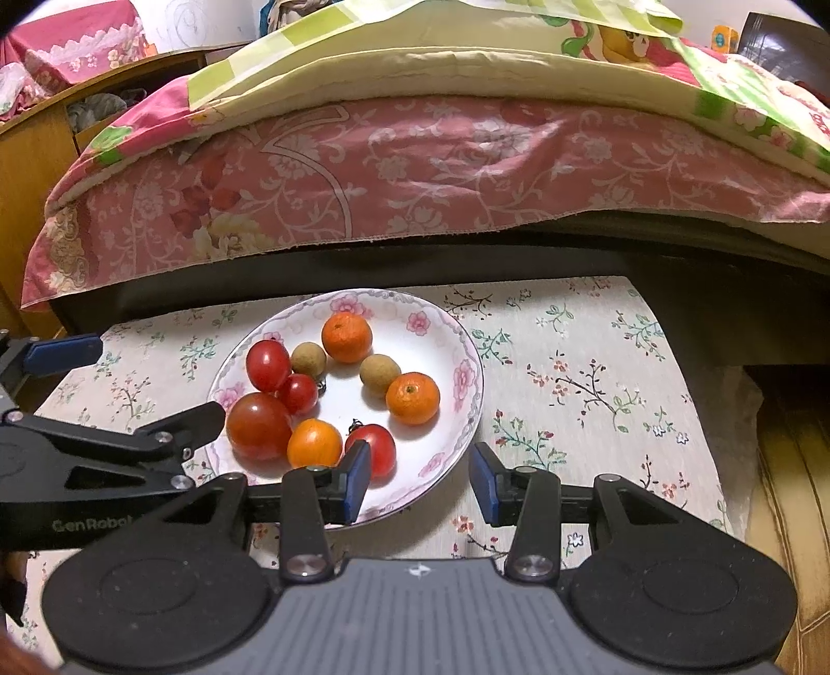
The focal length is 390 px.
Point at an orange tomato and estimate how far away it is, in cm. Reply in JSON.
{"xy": [315, 444], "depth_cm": 20.9}
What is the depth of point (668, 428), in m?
0.219
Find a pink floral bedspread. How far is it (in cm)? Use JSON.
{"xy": [384, 167], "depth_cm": 27.1}
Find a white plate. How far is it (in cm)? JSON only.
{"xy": [413, 331], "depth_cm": 28.1}
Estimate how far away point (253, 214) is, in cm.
29.3
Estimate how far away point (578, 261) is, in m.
0.306
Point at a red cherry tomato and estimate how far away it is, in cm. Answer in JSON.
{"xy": [266, 362], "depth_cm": 22.4}
